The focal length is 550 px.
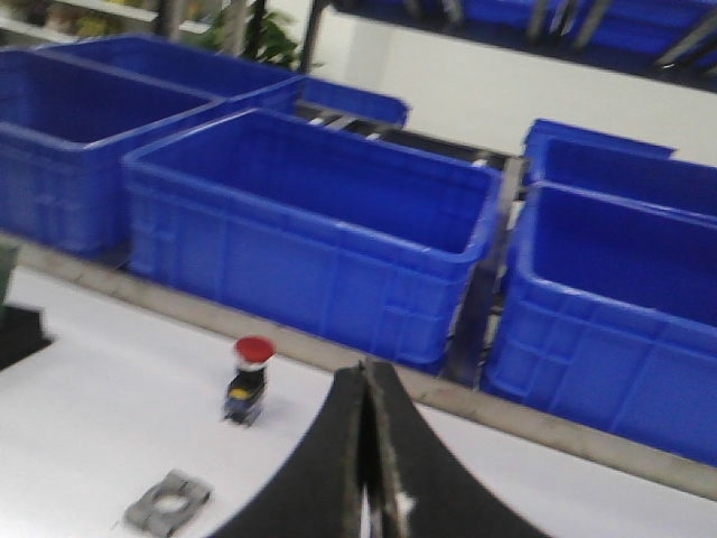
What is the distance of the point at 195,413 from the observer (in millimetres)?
534

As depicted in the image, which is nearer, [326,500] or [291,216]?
[326,500]

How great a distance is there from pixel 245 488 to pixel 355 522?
436 millimetres

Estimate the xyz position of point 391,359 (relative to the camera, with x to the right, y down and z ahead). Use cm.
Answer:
(4.2, 11.8, 63.3)

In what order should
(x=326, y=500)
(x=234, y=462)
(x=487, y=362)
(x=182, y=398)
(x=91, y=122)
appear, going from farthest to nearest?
(x=91, y=122) > (x=487, y=362) > (x=182, y=398) > (x=234, y=462) > (x=326, y=500)

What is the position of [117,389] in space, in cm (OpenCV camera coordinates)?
(-23.3, 13.0, 54.3)

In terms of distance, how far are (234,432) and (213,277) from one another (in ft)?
0.689

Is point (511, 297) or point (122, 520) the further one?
point (511, 297)

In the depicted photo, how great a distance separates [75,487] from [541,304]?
437 mm

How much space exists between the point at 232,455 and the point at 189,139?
1.456 ft

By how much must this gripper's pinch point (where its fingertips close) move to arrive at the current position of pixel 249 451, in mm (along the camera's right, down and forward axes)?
(-98, 144, 383)

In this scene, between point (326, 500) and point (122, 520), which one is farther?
point (122, 520)

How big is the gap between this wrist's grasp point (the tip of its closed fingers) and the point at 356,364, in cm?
53.0

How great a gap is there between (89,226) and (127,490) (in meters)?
0.387

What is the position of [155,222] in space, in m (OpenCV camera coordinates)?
(-0.237, -0.040, 0.657)

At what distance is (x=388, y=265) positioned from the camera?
58.2 cm

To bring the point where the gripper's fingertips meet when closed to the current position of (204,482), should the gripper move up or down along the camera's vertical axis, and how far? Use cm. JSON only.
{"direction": "down", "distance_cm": 15.3}

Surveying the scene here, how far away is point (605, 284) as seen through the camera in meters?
0.835

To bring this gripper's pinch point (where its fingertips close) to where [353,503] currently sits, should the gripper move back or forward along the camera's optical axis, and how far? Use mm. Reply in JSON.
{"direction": "back", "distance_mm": 49}

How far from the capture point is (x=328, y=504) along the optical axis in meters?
0.067

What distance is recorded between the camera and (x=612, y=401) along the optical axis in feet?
1.868

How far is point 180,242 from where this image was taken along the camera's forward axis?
0.659 meters

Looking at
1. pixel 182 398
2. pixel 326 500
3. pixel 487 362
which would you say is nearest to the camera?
pixel 326 500

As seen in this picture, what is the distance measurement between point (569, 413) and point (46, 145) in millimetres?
663

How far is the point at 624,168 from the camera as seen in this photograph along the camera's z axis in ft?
3.485

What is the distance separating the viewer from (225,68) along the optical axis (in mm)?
1197

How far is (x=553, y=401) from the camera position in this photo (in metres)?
0.589
